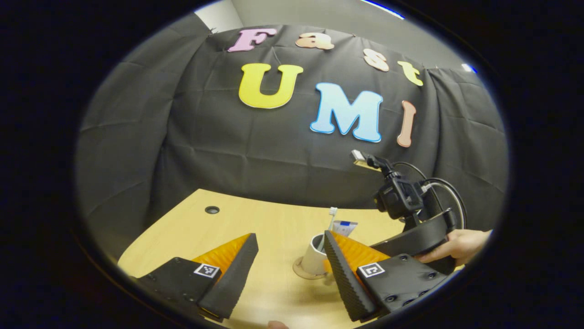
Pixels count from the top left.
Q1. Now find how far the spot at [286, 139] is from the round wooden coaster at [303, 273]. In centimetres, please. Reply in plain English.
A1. Roughly 68 centimetres.

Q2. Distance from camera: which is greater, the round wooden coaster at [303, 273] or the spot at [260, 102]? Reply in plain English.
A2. The spot at [260, 102] lies farther out.

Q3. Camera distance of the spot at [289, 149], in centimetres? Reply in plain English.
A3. I'd estimate 77 centimetres.

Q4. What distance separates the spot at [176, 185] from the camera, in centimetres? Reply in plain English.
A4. Approximately 75 centimetres.

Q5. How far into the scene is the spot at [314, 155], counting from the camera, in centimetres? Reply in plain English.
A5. Depth: 78 centimetres.

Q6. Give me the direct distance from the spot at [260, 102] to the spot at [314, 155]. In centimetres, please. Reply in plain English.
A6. approx 46 centimetres

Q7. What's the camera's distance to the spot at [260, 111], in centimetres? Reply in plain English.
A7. 73 centimetres from the camera.

